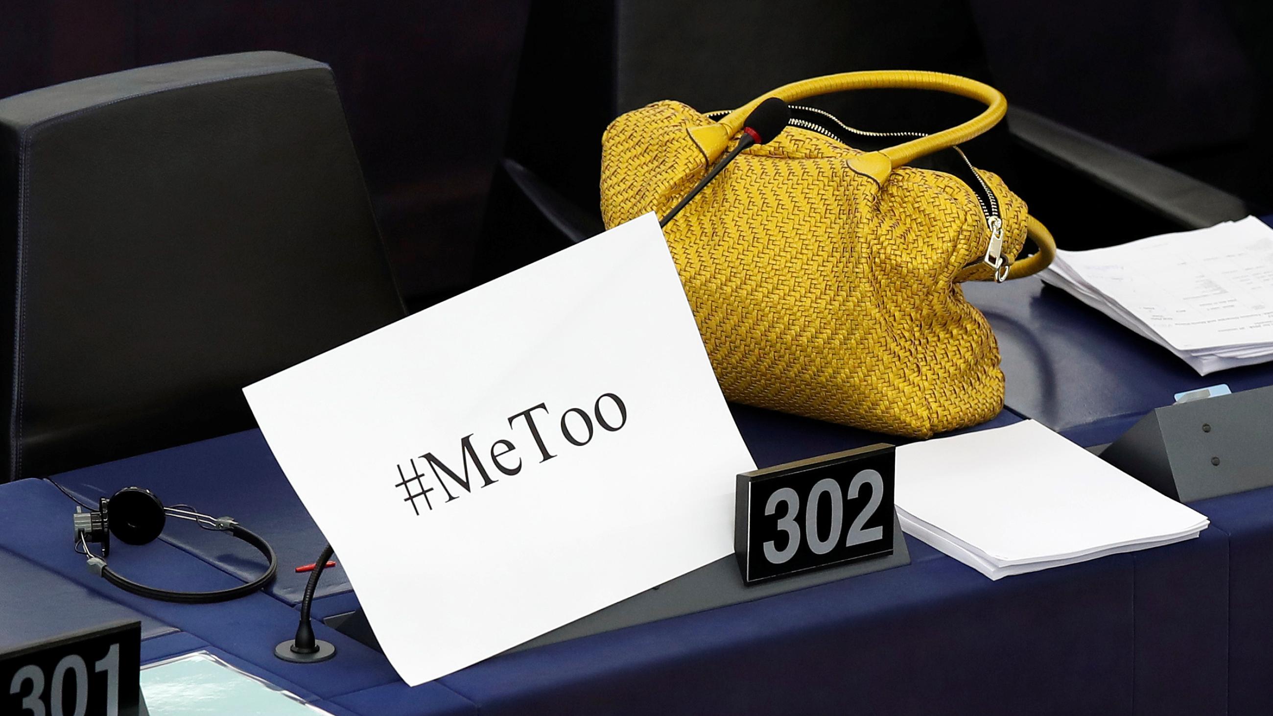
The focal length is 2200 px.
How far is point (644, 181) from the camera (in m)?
1.72
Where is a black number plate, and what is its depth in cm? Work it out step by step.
Position in the image: (815, 513)
Edges: (735, 544), (892, 483)
Size in pixels = sqrt((892 - 735)^2 + (544 - 483)^2) = 168 px
True size: about 11.1 cm
Distance = focal length * true size / size in pixels = 2200 * 11.1 / 168 = 145.4 cm
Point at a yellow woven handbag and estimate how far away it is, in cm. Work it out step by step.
Position in the image: (834, 255)
Edges: (605, 132), (998, 354)
Size in pixels = sqrt((998 - 605)^2 + (354 - 132)^2) = 451 px
True size: about 33.8 cm
Distance = focal length * true size / size in pixels = 2200 * 33.8 / 451 = 164.9 cm
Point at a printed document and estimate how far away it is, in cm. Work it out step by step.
Position in the image: (516, 451)
Edges: (317, 547), (707, 363)
Size in pixels = sqrt((707 - 317)^2 + (547 - 363)^2) = 431 px
True size: about 27.2 cm
Distance = focal length * true size / size in pixels = 2200 * 27.2 / 431 = 138.8 cm
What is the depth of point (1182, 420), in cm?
157.8
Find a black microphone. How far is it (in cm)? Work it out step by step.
Position in the image: (751, 135)
Edges: (658, 225), (784, 102)
Size in pixels = sqrt((784 - 658)^2 + (225 - 102)^2) = 176 px
True size: about 12.9 cm
Distance = focal length * true size / size in pixels = 2200 * 12.9 / 176 = 161.2 cm
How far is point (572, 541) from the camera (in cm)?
139.5
